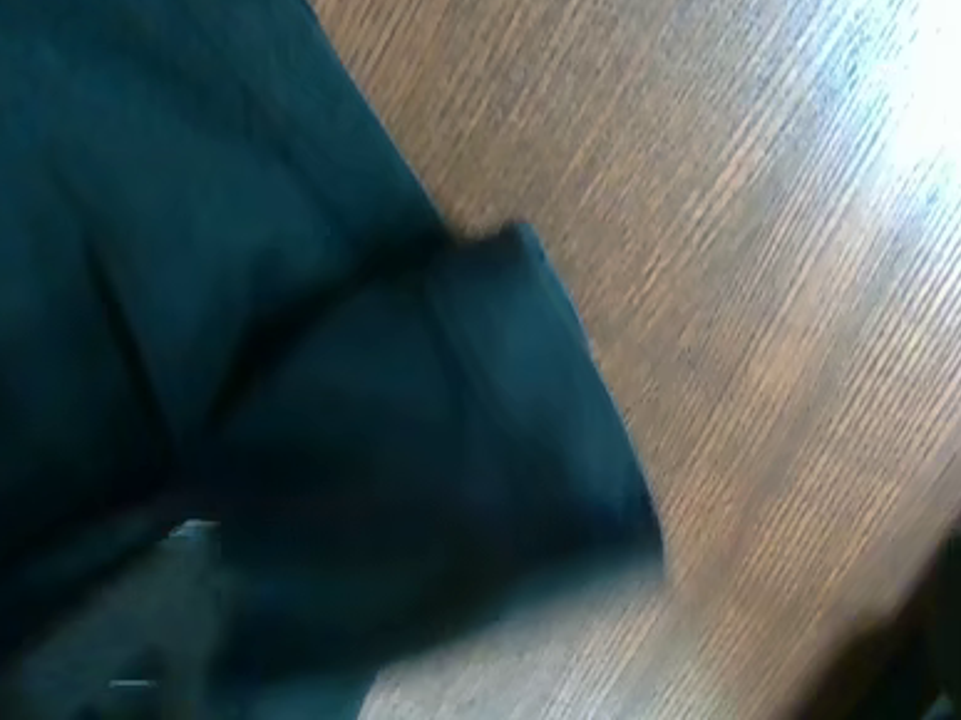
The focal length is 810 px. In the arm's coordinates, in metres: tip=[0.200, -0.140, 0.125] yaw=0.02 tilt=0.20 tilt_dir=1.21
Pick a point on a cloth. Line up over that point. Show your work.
Cloth: at (150, 321)
Where the gripper would land: (537, 282)
Gap right in the image ≈ -0.106 m
Gap up in the image ≈ -0.010 m
Image right, in the arm's axes = (cos(yaw), sin(yaw)) = (cos(0.02), sin(0.02)) = (1.000, 0.020)
Image up, in the arm's axes = (-sin(yaw), cos(yaw)) = (-0.020, 1.000)
Move = gap right × image right + gap up × image up = -0.106 × (1.000, 0.020) + (-0.010) × (-0.020, 1.000) = (-0.106, -0.012) m
New position = tip + move = (0.200, -0.140) + (-0.106, -0.012) = (0.094, -0.152) m
Length of the move = √((-0.106)² + (-0.012)²) = 0.107 m
Lined up to begin with (within 0.02 m)? 0.107 ≥ 0.02, so no
